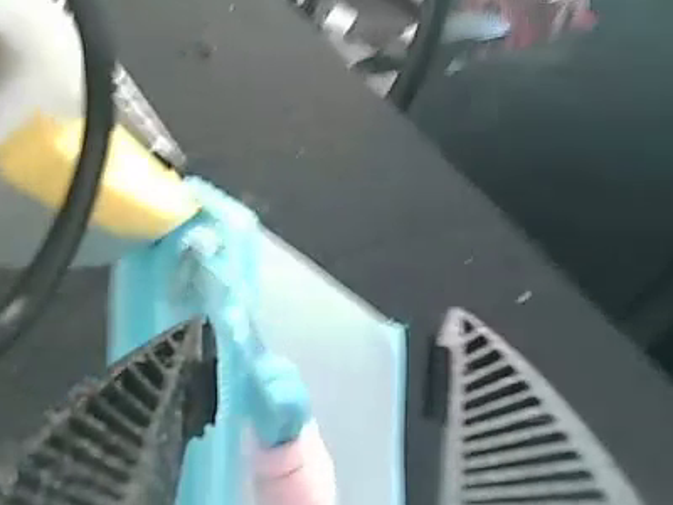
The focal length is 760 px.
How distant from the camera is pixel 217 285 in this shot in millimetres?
165

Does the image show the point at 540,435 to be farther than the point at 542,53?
No

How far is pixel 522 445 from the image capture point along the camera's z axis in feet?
0.358

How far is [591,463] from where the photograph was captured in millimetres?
106

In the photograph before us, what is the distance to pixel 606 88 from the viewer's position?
0.694 metres

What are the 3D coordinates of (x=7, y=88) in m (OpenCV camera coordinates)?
(-0.042, -0.021, 0.094)

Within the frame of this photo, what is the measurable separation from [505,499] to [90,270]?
309mm

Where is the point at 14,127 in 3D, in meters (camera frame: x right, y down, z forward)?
(-0.043, -0.017, 0.098)

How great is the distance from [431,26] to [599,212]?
0.807ft

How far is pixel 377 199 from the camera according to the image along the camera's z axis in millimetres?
505

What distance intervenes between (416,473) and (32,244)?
0.935ft

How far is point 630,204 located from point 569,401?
0.362 meters

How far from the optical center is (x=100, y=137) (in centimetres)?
9.9

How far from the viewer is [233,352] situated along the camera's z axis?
0.163m

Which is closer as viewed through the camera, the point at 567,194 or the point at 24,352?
the point at 24,352

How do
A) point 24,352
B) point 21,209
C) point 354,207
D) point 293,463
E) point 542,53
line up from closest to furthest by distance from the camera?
point 21,209
point 293,463
point 24,352
point 354,207
point 542,53

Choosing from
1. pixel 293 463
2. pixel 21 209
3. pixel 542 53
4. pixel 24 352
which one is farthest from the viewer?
pixel 542 53

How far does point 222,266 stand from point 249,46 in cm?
45.6

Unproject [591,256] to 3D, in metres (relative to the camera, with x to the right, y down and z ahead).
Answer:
(0.254, 0.003, 0.793)

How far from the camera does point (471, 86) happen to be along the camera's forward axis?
77.5 centimetres

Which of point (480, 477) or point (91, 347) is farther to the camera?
point (91, 347)

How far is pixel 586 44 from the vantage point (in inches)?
26.93

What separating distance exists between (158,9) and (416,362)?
0.351 meters
